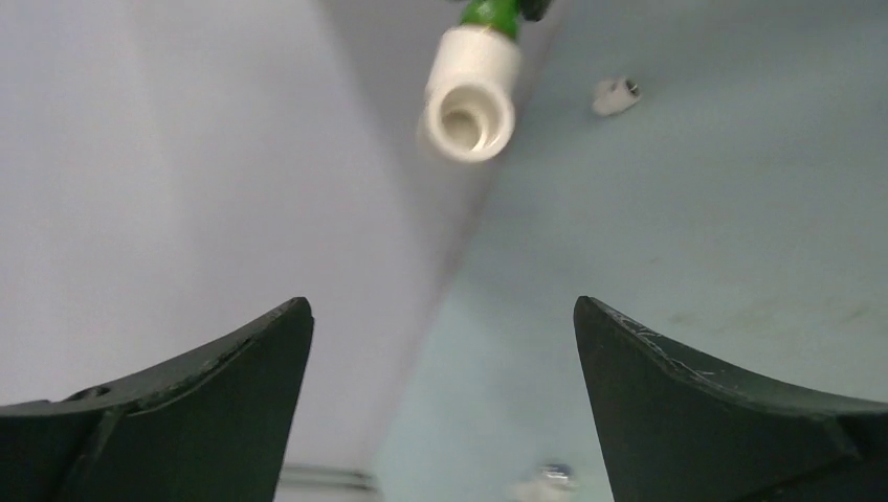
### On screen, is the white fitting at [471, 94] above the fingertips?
Yes.

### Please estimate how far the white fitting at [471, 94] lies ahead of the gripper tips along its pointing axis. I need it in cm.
7.9 centimeters ahead.

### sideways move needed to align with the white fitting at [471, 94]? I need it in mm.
Something like 12 millimeters to the right.

